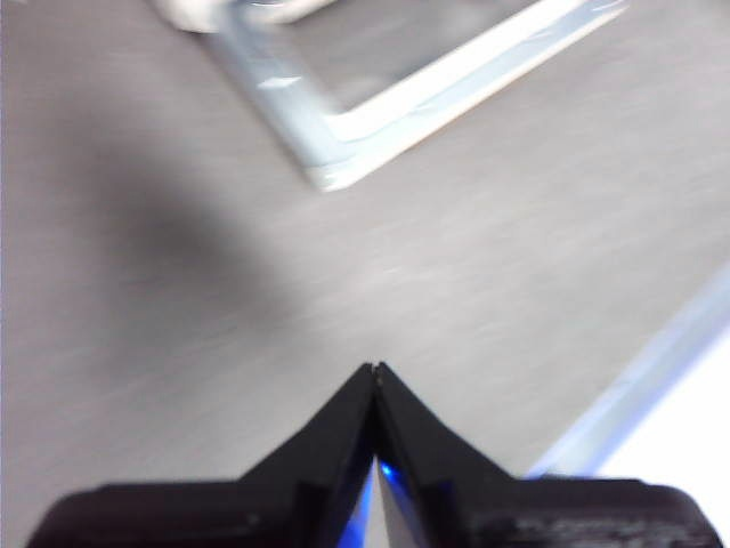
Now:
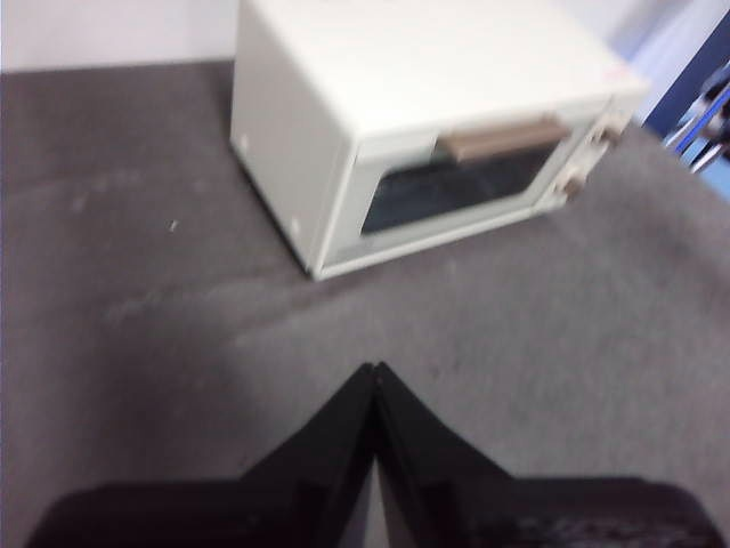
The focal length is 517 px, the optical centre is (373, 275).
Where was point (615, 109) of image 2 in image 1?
out of view
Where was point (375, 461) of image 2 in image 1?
on the gripper
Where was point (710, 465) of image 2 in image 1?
[709, 191]
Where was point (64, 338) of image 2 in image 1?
out of view
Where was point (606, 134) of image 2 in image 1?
out of view
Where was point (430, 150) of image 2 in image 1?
out of view
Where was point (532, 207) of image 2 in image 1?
out of view
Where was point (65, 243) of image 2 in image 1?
out of view
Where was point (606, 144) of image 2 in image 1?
out of view
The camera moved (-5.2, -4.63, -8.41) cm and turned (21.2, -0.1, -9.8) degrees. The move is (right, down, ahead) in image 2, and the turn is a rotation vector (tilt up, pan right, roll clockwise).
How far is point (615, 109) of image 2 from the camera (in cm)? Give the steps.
Match in image 1: out of view, so can't triangulate
Estimated depth ≈ 51.5 cm
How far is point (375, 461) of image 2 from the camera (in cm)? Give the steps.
Match in image 1: it moves with the camera, so can't triangulate
Estimated depth ≈ 12.3 cm
